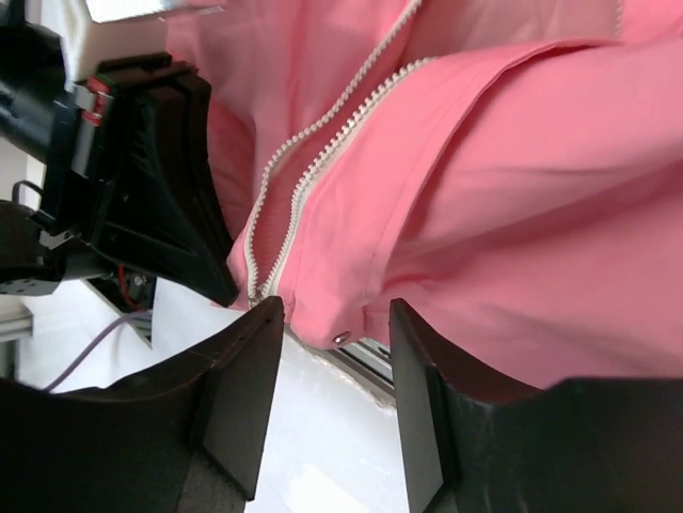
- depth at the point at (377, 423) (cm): 28.6
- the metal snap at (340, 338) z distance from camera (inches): 8.8
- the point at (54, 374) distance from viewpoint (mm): 659
